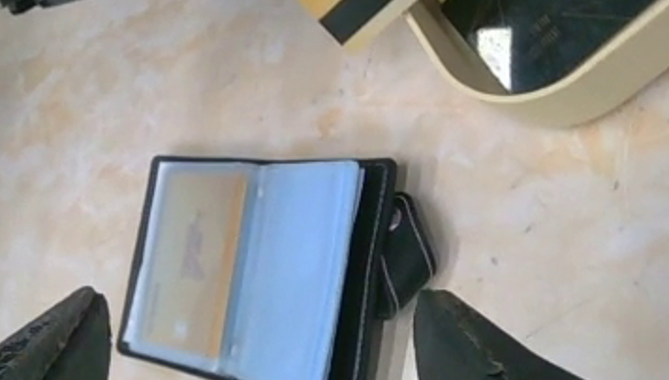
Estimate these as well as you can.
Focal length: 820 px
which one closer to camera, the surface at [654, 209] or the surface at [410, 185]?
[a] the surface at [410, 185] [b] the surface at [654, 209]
b
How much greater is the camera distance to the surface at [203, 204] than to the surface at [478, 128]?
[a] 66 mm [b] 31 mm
a
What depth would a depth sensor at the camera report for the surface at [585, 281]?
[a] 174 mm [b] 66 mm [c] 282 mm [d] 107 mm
c
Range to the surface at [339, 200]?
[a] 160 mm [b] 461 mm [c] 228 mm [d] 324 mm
d
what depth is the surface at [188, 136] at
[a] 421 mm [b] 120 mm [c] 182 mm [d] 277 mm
a
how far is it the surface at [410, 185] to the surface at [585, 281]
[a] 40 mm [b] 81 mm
b
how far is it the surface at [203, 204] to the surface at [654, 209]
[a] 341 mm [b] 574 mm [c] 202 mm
c
